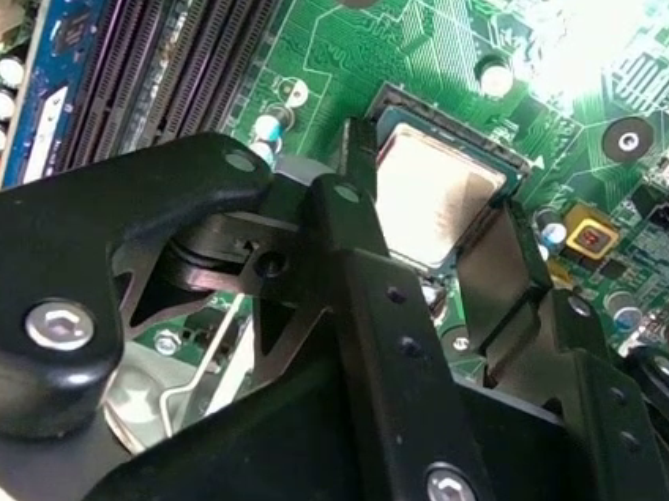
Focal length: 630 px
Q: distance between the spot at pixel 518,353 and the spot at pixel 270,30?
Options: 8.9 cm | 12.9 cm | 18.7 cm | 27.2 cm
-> 8.9 cm
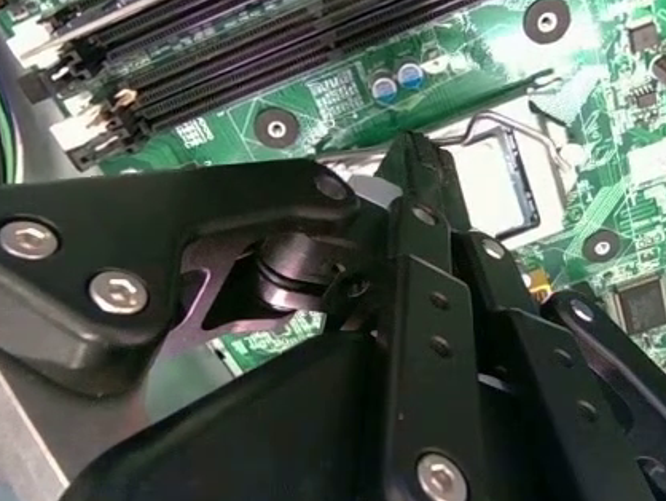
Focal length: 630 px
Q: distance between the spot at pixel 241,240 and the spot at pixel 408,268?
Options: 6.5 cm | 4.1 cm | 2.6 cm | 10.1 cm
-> 2.6 cm
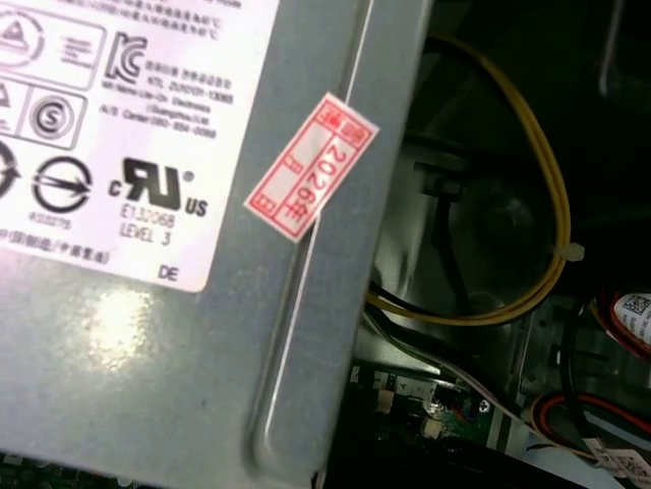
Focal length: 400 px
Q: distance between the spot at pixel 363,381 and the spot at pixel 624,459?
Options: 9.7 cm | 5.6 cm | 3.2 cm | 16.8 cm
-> 9.7 cm
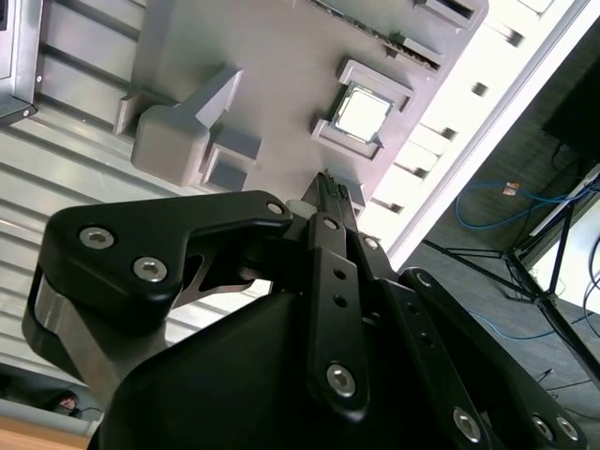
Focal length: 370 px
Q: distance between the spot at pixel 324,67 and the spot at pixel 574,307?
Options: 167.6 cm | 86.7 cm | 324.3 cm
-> 167.6 cm
